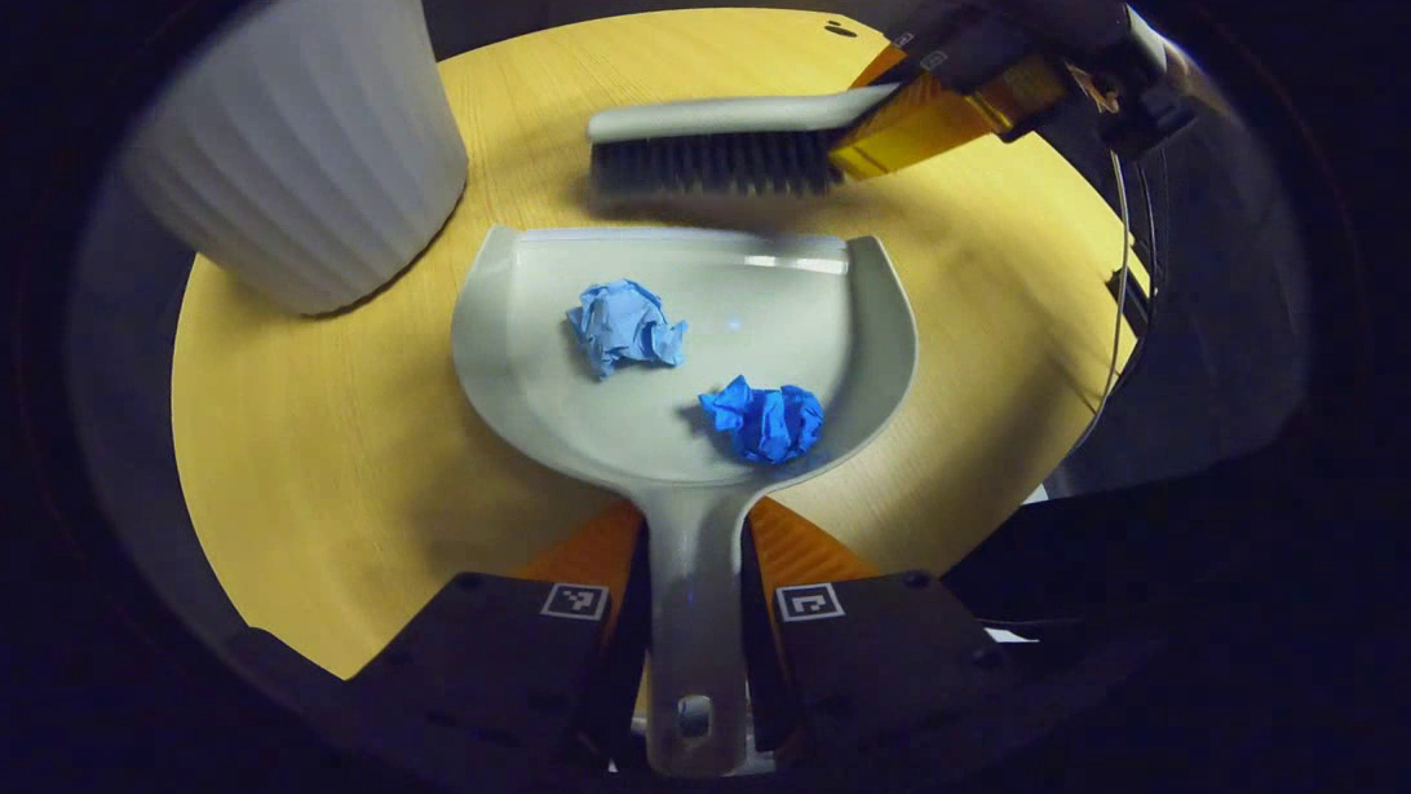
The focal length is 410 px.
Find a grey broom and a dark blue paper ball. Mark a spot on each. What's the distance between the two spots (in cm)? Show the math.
Grey broom: at (712, 146), depth ≈ 15.4 cm
Dark blue paper ball: at (764, 419), depth ≈ 14.2 cm
Offset across the image ≈ 12.6 cm
Depth offset = 15.4 - 14.2 = 1.2 cm
Total distance = sqrt(offset across the image^2 + depth offset^2) = sqrt(12.6^2 + 1.2^2) = 12.7 cm
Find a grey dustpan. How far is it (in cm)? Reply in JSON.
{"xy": [796, 305], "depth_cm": 17.4}
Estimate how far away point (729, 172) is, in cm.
15.9
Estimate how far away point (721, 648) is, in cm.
8.2
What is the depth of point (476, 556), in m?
0.139
